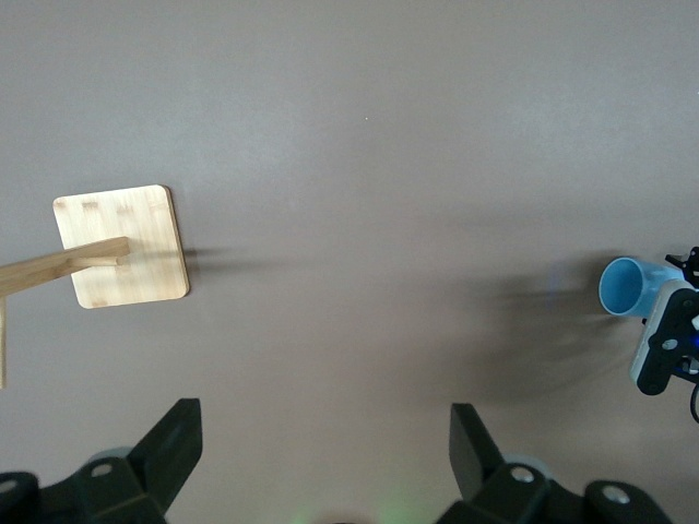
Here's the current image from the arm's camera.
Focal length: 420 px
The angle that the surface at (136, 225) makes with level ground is 0 deg.
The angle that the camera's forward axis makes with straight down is 12 deg.
